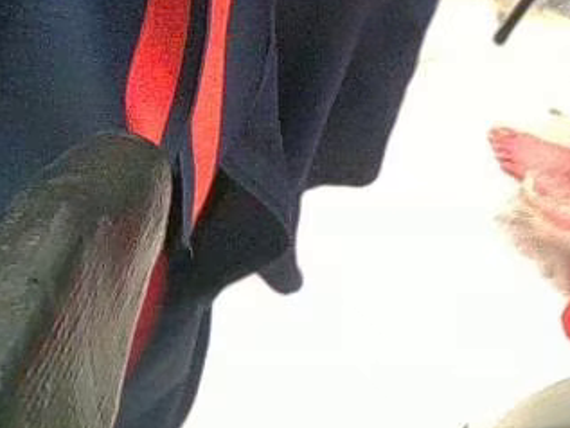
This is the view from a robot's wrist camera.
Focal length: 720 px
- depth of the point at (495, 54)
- 119.7 cm
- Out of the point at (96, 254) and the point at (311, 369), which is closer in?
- the point at (96, 254)
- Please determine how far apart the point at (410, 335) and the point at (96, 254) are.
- 86.9 cm
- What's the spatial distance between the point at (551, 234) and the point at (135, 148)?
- 103.0 cm
